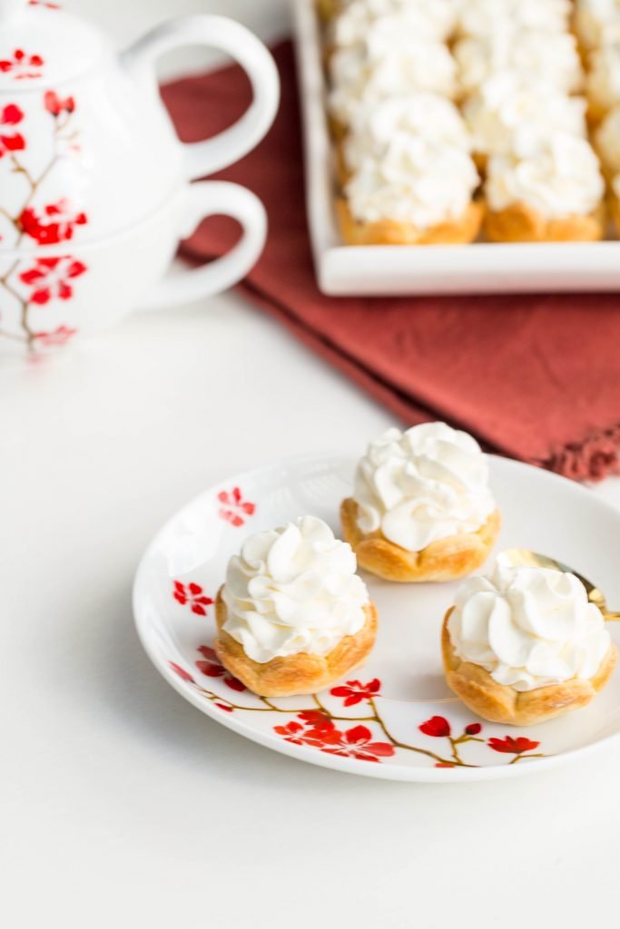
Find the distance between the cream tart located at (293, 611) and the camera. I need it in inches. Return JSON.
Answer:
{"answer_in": 21.9}
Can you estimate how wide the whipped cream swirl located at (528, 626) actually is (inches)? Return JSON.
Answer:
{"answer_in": 1.7}
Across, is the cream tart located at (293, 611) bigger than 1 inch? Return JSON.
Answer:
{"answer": true}
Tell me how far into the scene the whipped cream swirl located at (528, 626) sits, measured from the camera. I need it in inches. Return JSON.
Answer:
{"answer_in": 21.6}
